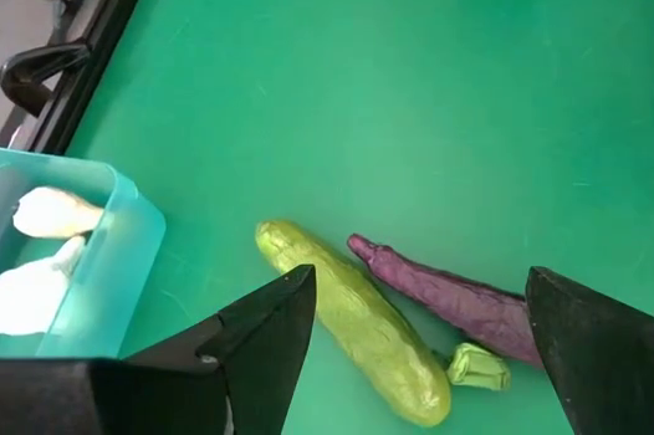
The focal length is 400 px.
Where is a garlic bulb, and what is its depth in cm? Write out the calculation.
Location: (56, 215)
Endpoints: (50, 237), (66, 191)
Apparent size = √((66 − 50)² + (237 − 191)²) = 49 px
Physical size ≈ 3.5 cm
Depth = focal length × physical size ÷ apparent size = 400 × 3.5 ÷ 49 = 28.6 cm
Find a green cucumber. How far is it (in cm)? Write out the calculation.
Location: (377, 337)
Endpoints: (334, 336), (382, 296)
Apparent size = √((382 − 334)² + (336 − 296)²) = 62 px
Physical size ≈ 3.6 cm
Depth = focal length × physical size ÷ apparent size = 400 × 3.6 ÷ 62 = 23.2 cm
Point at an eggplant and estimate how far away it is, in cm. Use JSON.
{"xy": [479, 308], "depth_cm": 22.8}
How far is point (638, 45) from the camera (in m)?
0.319
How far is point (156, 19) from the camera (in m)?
0.389
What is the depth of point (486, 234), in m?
0.279
